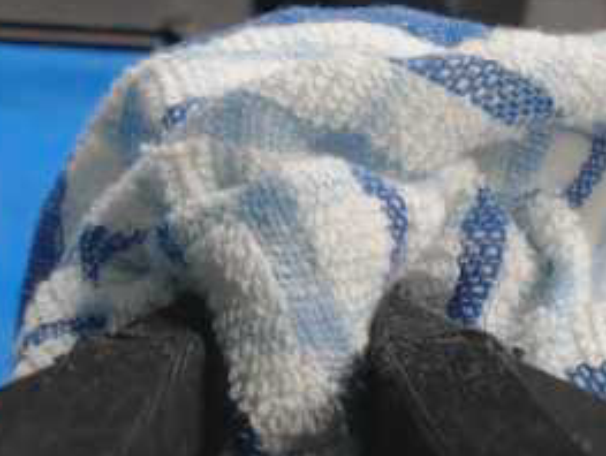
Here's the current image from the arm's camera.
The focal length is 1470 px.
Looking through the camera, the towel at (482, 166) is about 14 cm away.
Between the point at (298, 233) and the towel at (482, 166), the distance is 3 cm.
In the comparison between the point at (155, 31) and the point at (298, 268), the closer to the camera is the point at (298, 268).
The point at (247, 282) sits 12 cm from the camera.
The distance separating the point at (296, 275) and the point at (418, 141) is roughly 2 cm.
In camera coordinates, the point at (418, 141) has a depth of 13 cm.
